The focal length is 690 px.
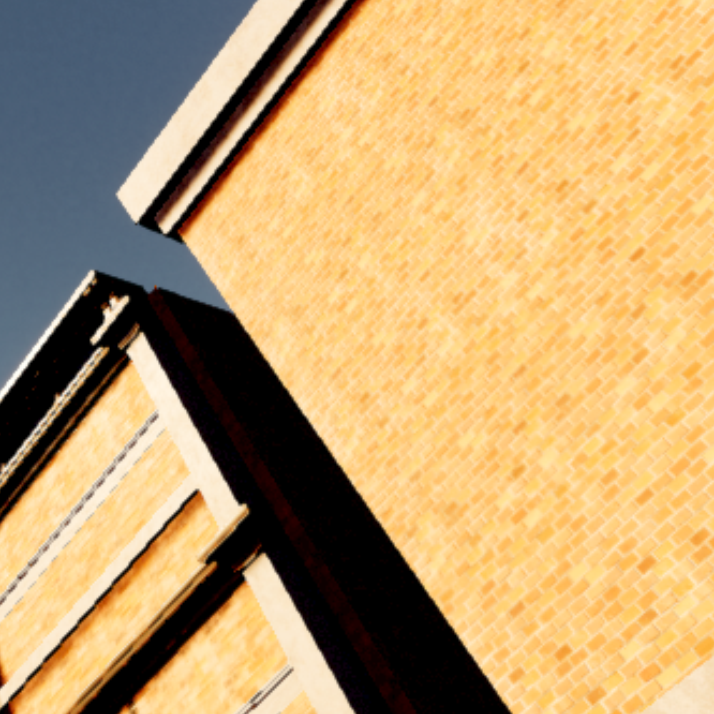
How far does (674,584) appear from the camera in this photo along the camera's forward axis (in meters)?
4.50

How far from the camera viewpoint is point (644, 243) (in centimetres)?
491

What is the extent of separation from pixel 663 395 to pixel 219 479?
12.2 ft

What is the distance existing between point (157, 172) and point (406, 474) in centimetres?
450

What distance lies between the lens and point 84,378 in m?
7.60

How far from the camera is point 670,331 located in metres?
4.73

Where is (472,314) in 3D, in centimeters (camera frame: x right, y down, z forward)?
(89, -36, 549)

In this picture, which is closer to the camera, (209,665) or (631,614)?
(631,614)

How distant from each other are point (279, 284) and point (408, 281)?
1413 mm

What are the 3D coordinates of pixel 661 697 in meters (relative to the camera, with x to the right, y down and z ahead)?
(1.75, 1.96, 4.35)

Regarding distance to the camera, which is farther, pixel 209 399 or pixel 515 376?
pixel 209 399

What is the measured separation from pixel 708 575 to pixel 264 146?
5383 millimetres

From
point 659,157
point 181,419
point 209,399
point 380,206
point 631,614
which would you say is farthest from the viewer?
point 209,399

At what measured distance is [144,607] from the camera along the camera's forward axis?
672 cm

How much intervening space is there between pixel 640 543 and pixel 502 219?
8.23 feet

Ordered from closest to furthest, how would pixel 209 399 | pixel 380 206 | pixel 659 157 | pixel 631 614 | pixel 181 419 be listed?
1. pixel 631 614
2. pixel 659 157
3. pixel 380 206
4. pixel 181 419
5. pixel 209 399

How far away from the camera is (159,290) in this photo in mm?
7960

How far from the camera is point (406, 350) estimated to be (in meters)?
5.75

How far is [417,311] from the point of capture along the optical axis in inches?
227

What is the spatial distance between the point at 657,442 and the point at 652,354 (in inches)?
22.7

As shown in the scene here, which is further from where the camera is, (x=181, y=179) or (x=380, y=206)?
(x=181, y=179)

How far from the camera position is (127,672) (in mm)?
6608

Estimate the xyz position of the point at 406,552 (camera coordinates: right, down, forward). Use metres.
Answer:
(0.35, 1.46, 5.45)
